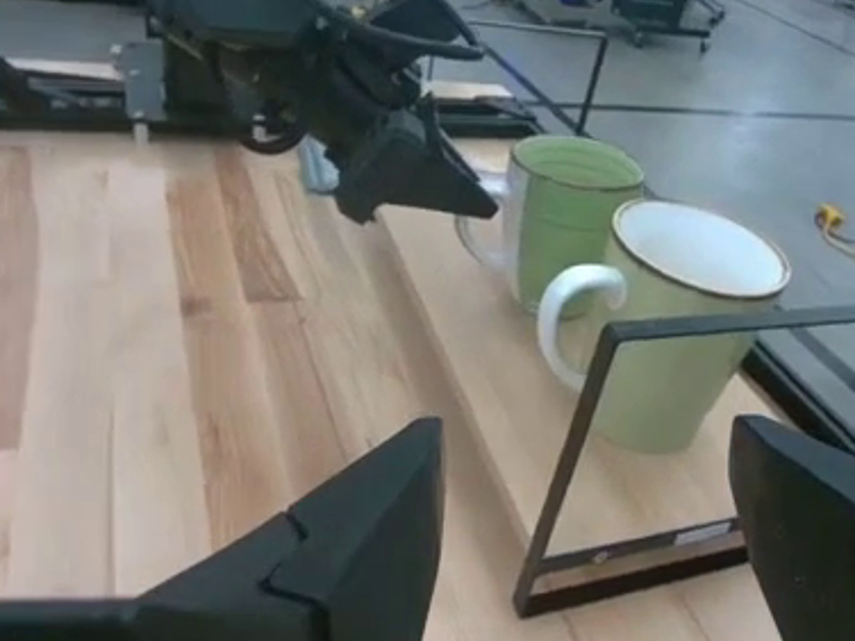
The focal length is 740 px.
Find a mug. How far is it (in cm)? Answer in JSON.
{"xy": [558, 196], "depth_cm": 44.8}
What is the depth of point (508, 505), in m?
0.38
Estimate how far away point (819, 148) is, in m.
3.88
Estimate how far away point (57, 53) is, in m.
0.82
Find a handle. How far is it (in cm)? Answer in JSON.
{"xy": [585, 278], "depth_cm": 36.3}
